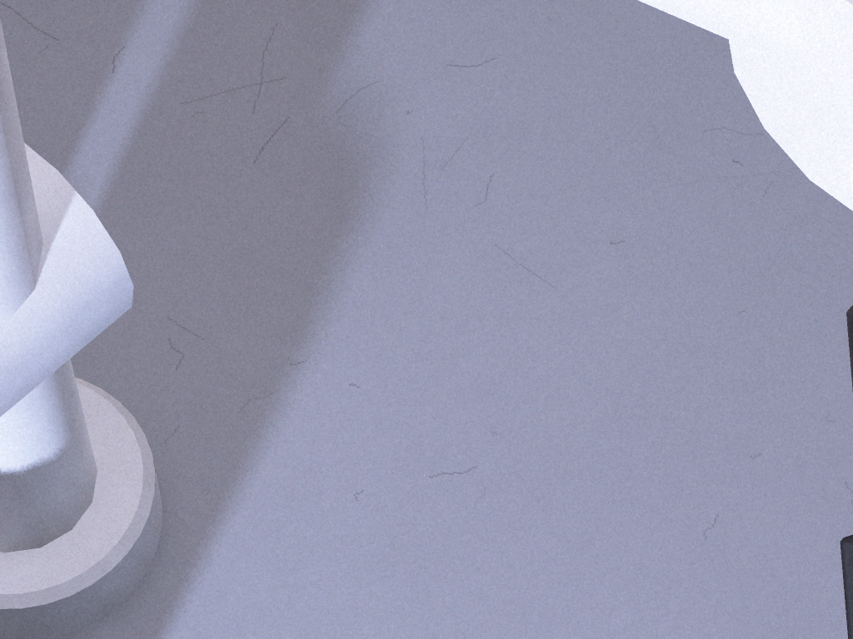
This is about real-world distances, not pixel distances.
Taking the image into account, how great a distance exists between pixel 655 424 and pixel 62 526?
23.4 centimetres

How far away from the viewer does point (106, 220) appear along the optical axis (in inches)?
49.69

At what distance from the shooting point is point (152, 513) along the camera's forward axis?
45.58 inches

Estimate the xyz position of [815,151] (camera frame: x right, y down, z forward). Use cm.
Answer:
(9.7, -4.2, 77.7)

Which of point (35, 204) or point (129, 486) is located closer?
point (35, 204)

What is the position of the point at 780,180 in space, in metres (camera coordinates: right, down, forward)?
(0.144, -0.057, 1.263)

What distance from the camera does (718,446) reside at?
119.7 centimetres

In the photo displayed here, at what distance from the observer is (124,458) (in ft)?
3.81

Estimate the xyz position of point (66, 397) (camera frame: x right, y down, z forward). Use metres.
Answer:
(-0.126, 0.027, 1.088)

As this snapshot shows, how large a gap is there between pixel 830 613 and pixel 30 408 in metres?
0.31

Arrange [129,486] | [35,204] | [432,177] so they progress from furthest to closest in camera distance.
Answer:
[432,177]
[129,486]
[35,204]

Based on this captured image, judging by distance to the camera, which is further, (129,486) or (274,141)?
(274,141)

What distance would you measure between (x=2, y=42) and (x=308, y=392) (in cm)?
32.3

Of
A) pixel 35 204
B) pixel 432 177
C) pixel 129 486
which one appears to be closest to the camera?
pixel 35 204

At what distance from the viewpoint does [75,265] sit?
102.9cm

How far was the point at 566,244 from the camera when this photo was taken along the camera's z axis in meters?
1.25

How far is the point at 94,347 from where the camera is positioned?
4.034 feet

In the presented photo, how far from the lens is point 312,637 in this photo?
1158 millimetres

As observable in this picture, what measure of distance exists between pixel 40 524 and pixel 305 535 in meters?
0.11

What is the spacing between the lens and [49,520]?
3.712 ft

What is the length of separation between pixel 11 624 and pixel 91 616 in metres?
0.03

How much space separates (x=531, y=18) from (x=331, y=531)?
25.7 centimetres

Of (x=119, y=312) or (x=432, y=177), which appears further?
(x=432, y=177)
